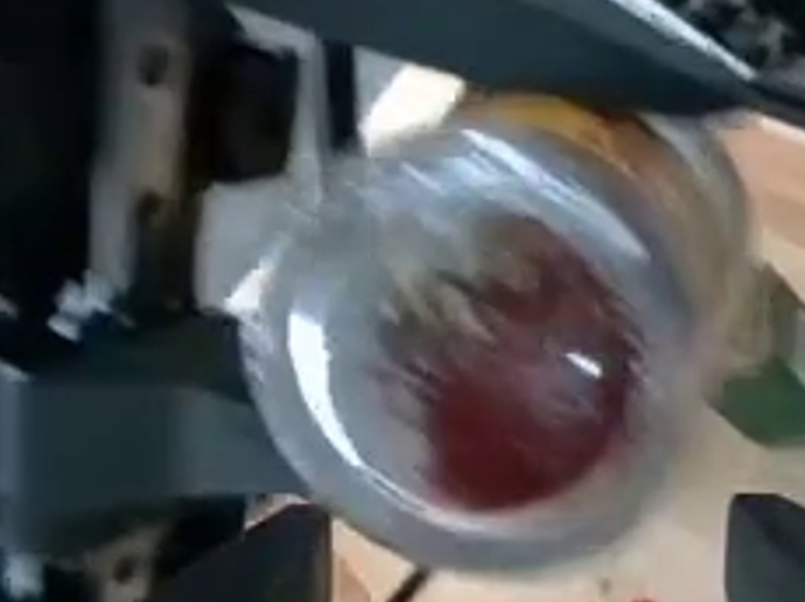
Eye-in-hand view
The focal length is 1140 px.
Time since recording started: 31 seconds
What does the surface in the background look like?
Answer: It is a pale, wood-coloured surface.
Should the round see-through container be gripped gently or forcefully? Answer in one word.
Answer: Gently
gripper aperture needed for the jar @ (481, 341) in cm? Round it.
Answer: 4
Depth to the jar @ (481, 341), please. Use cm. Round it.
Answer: 10
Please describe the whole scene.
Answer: A round, clear container with something dark red inside fills the middle of a blurry close-up view. Dark gripper or robot parts surround it on several sides. Behind it are a light wood-coloured surface and a patch of green at the right.
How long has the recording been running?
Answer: 31 seconds
